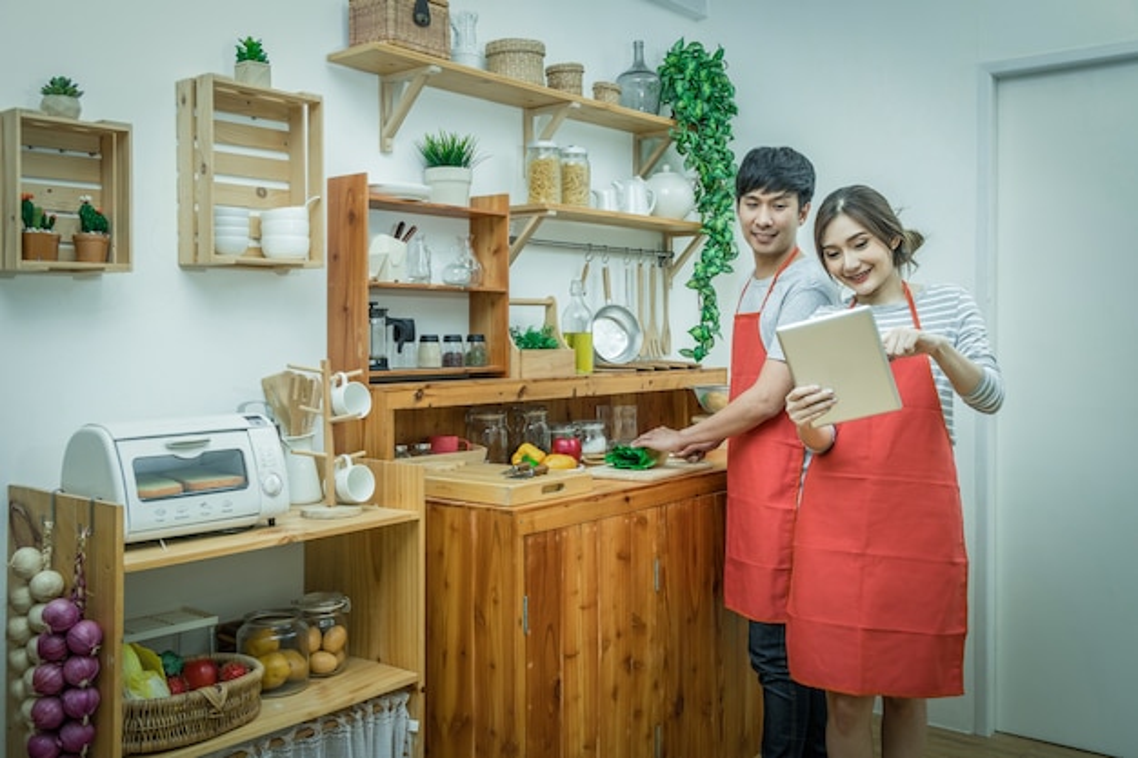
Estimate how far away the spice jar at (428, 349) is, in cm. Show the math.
Endpoints: (429, 334), (429, 368)
True size ~ 9.3 cm
Size in the image = 368 - 334 = 34 px
Focal length ~ 1120 px
Distance = focal length * true size / size in the image = 1120 * 9.3 / 34 = 306.4 cm
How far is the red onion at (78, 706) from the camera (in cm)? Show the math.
Endpoints: (60, 700), (100, 700)
True size ~ 7.3 cm
Size in the image = 100 - 60 = 40 px
Distance = focal length * true size / size in the image = 1120 * 7.3 / 40 = 204.4 cm
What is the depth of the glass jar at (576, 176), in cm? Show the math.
Endpoints: (575, 145), (575, 207)
True size ~ 18.7 cm
Size in the image = 207 - 145 = 62 px
Distance = focal length * true size / size in the image = 1120 * 18.7 / 62 = 337.8 cm
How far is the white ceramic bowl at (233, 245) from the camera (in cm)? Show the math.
Endpoints: (214, 241), (251, 242)
True size ~ 8.6 cm
Size in the image = sqrt((251 - 214)**2 + (242 - 241)**2) = 37 px
Distance = focal length * true size / size in the image = 1120 * 8.6 / 37 = 260.3 cm
